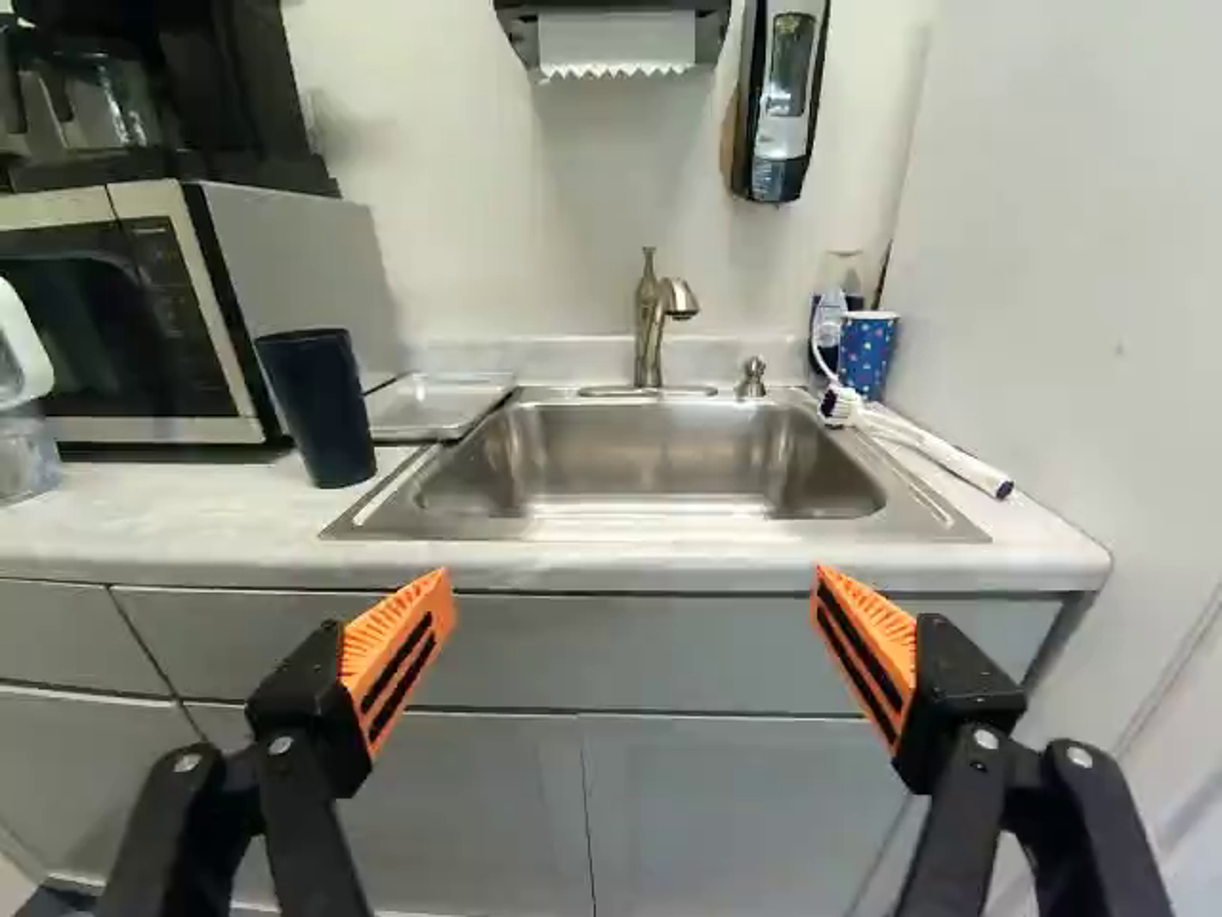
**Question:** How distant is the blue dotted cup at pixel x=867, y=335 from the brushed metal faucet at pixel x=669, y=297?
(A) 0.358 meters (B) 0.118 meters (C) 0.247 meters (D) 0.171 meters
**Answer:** A

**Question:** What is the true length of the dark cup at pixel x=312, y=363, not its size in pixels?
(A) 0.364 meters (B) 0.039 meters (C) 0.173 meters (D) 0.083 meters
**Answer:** C

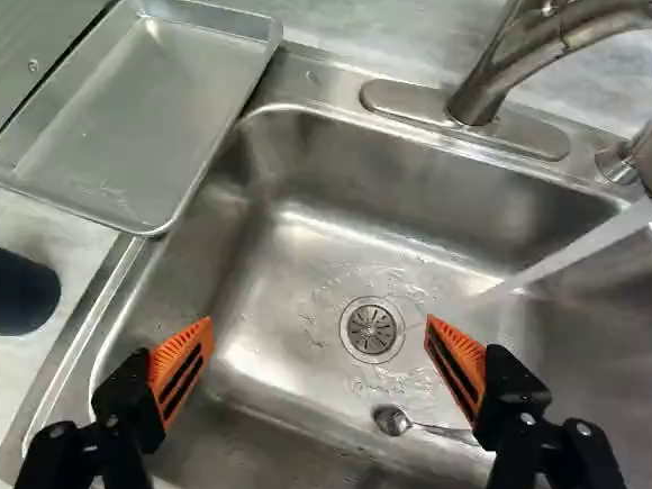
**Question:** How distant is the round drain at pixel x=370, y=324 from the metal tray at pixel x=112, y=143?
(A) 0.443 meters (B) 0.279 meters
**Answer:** A

